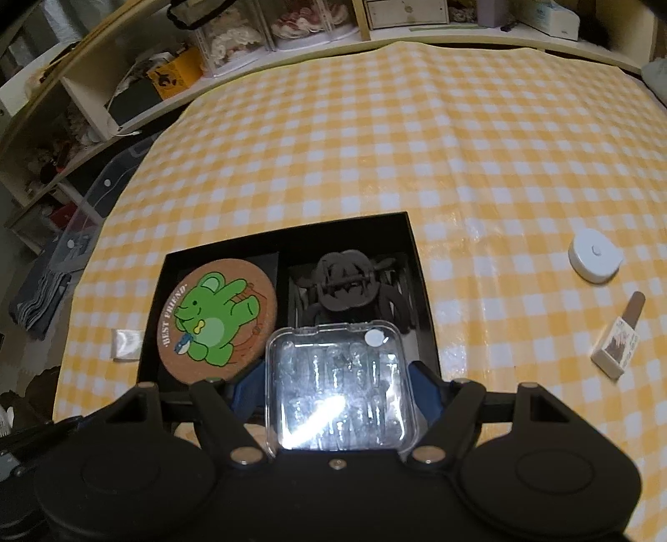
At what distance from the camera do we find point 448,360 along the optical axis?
215mm

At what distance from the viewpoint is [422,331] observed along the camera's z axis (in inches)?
7.40

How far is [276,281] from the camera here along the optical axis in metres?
0.212

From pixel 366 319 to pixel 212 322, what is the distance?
104 millimetres

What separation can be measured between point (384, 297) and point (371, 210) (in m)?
0.115

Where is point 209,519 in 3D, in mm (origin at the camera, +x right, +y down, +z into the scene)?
(-21, 37, 37)

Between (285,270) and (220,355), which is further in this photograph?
(285,270)

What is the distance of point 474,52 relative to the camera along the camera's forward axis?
0.391 meters

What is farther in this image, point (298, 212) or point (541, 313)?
point (298, 212)

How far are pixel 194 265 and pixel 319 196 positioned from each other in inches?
5.63

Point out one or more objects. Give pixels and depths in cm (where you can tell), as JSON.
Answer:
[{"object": "small brown-capped bottle", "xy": [621, 341]}, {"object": "clear plastic case", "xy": [342, 392]}, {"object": "green bear", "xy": [217, 319], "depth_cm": 19.8}, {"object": "white round puck", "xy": [594, 257], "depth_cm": 20.8}, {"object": "black tray box", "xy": [410, 258]}]

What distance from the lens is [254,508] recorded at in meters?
0.041

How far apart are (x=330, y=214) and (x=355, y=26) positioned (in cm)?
51.5

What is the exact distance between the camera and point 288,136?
363 mm

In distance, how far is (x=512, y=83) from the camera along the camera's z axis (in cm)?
34.2

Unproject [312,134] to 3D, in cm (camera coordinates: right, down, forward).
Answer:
(-3.5, -19.6, 35.6)

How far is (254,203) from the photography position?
31.9 cm

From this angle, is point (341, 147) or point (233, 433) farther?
point (341, 147)
